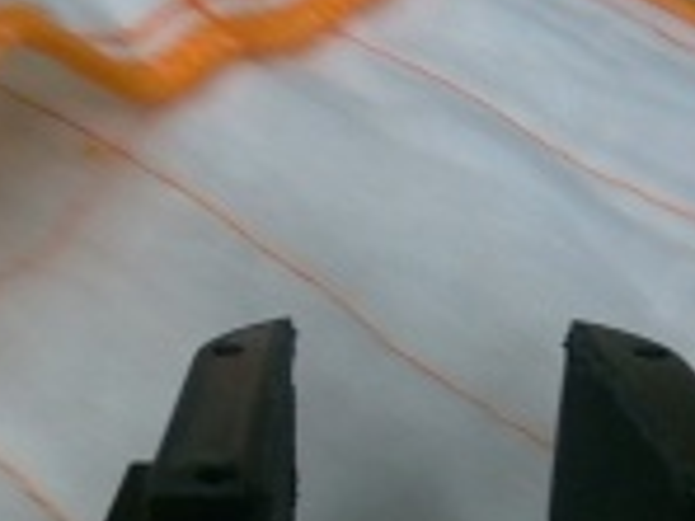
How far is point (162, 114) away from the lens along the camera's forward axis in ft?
0.526

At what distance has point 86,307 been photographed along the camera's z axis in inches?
5.45

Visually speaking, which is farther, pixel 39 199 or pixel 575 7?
pixel 575 7

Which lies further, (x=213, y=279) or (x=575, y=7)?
(x=575, y=7)

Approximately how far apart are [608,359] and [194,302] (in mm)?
66

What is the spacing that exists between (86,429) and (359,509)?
0.117 feet

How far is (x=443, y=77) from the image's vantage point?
6.55 inches

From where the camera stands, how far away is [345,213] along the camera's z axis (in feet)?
0.492

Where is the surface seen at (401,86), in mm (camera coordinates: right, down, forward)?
(8, -27, 165)

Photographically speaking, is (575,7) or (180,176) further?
(575,7)

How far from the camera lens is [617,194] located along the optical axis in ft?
0.503

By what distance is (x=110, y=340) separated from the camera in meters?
0.135

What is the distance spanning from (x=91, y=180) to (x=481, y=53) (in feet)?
0.215

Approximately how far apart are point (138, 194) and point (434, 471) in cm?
6.0

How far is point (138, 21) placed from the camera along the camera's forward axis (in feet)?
0.543

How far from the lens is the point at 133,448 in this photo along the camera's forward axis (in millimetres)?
125

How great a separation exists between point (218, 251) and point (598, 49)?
0.073 metres

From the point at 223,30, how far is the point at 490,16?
0.146 ft

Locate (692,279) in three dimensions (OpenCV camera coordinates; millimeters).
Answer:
(49, 3, 145)

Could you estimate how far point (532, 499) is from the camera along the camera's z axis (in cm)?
12.5

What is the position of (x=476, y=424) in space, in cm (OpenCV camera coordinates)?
(1.7, 2.1, 13.1)
